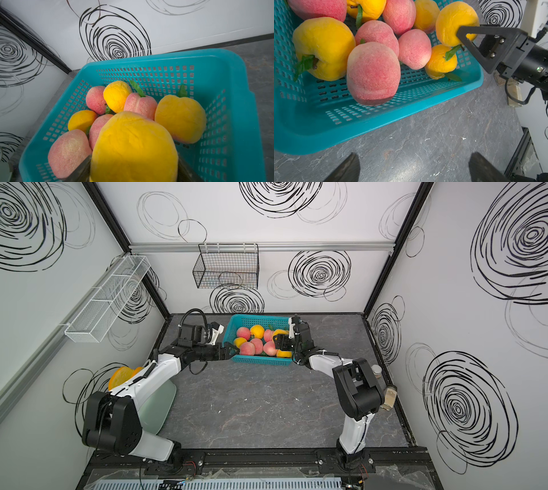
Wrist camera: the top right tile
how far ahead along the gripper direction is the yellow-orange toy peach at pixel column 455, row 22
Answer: 19 cm or so.
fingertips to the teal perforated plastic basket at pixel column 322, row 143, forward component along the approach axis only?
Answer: Something like 2 cm.
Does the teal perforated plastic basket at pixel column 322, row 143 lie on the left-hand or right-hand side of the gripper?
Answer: From what I can see, left.
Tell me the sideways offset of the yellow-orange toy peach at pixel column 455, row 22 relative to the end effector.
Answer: For the yellow-orange toy peach at pixel column 455, row 22: 7 cm to the right.
